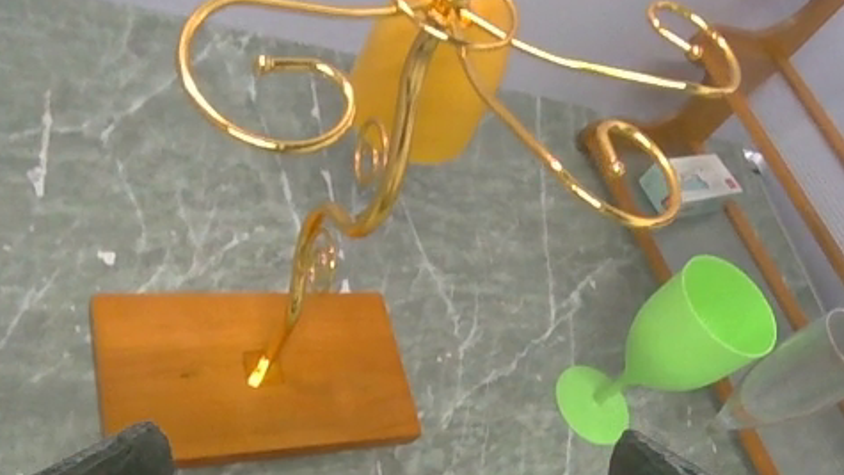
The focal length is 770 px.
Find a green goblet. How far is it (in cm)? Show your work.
Location: (706, 321)
Endpoints: (558, 405), (760, 288)
Apparent span = sqrt((760 - 558)^2 + (405 - 288)^2) = 233 px
Physical span: about 18.5 cm
Depth = focal length * physical span / apparent span = 770 * 18.5 / 233 = 61.1 cm
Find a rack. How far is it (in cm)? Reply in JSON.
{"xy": [679, 134], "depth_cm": 86.7}
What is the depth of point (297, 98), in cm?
69.7
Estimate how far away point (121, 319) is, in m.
0.50
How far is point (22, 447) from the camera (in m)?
0.45
